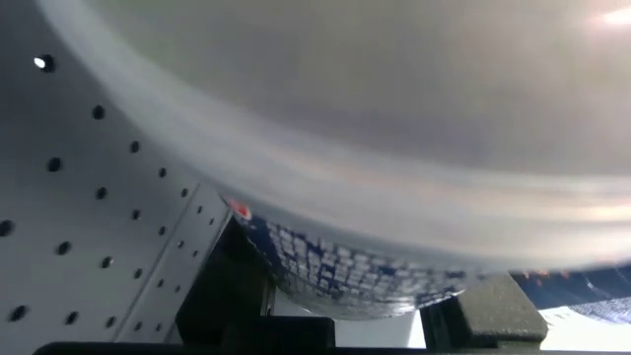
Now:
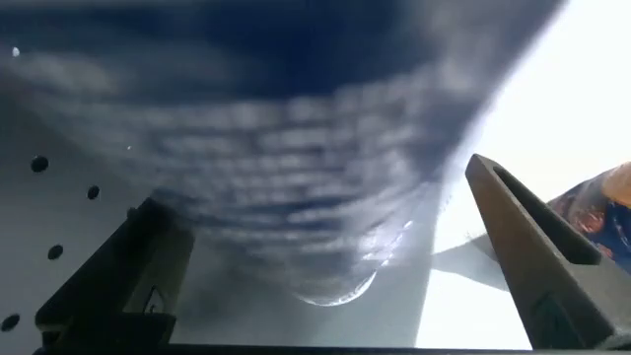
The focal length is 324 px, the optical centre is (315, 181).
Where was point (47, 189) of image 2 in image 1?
[105, 212]
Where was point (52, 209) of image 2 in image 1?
[107, 228]
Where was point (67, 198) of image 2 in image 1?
[117, 219]
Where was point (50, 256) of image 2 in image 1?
[102, 266]
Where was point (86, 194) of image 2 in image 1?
[130, 216]
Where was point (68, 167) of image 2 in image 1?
[120, 194]
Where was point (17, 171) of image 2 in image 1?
[86, 198]
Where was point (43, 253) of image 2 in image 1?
[98, 263]
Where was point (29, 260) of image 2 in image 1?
[88, 268]
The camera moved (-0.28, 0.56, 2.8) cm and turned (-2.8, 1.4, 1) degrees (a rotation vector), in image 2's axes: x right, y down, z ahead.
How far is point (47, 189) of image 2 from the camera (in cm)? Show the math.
Same point in image 1: (105, 212)
Lens distortion: small
Without the rotation = (105, 212) rotated by (2.8, -1.4, -1) degrees = (95, 200)
Parallax in x = 95 - 47 = 48 px
Pixels from centre = 95 - 315 = -220 px
Depth = (focal length * move right - pixels from centre * move ahead) / parallax = (324 * (-0.28) - (-220) * 2.8) / 48 = (-90.72 - (-616)) / 48 = 525.28 / 48 = 10.9 cm
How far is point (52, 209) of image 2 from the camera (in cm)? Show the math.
Same point in image 1: (107, 228)
Lens distortion: small
Without the rotation = (107, 228) rotated by (2.8, -1.4, -1) degrees = (98, 216)
Parallax in x = 98 - 52 = 46 px
Pixels from centre = 98 - 315 = -217 px
Depth = (focal length * move right - pixels from centre * move ahead) / parallax = (324 * (-0.28) - (-217) * 2.8) / 46 = (-90.72 - (-607.6)) / 46 = 516.88 / 46 = 11.2 cm
